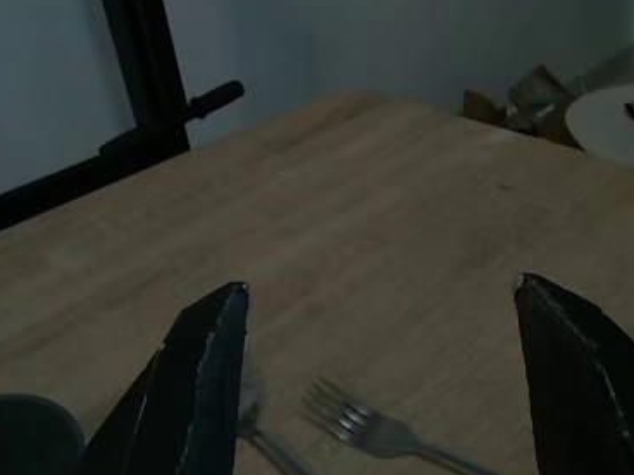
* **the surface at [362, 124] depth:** 63.6cm.
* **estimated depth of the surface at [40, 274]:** 47.8cm.
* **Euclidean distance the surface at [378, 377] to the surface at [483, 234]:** 15.0cm.
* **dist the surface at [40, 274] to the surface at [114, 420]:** 43.4cm.
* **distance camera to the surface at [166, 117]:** 95.2cm.
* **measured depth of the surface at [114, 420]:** 7.8cm.
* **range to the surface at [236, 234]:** 49.8cm.
